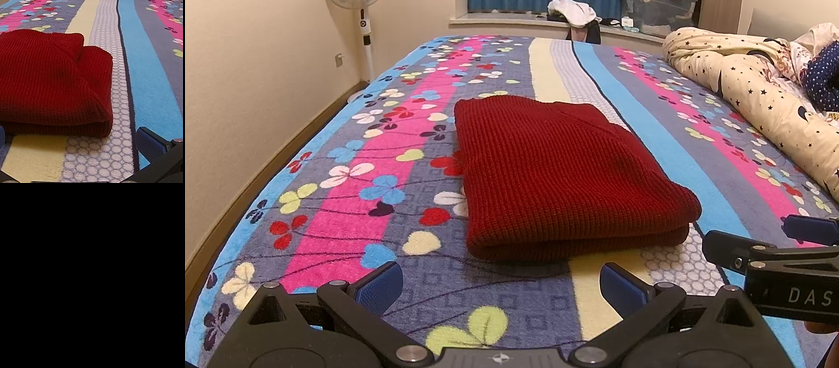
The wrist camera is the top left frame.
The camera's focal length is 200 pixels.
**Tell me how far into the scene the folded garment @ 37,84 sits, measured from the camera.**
30.2 centimetres.

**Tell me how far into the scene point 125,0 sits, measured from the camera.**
117.2 centimetres.

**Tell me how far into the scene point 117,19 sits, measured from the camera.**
83.3 centimetres.

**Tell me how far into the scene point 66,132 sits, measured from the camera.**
30.2 centimetres.

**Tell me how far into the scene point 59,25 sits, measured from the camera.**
72.3 centimetres.

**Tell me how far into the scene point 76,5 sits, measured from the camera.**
99.1 centimetres.

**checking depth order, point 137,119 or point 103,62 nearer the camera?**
Point 137,119.

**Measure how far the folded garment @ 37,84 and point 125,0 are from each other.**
107.4 centimetres.

